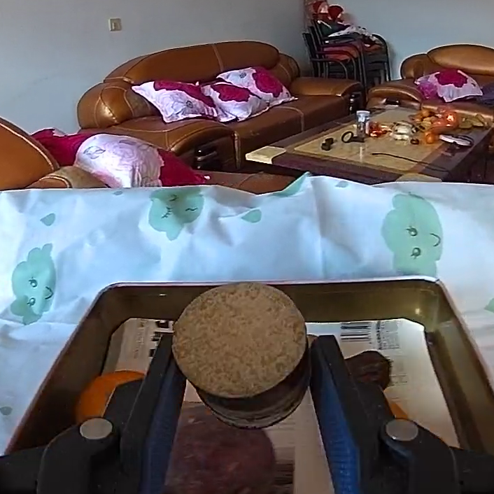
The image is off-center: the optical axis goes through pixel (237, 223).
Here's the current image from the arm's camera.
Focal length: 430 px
Input: where is the short cork-topped cylinder relative to the camera? answer as x, y, z in mm, using x forward, y left, z up.
Output: (105, 1, -27)
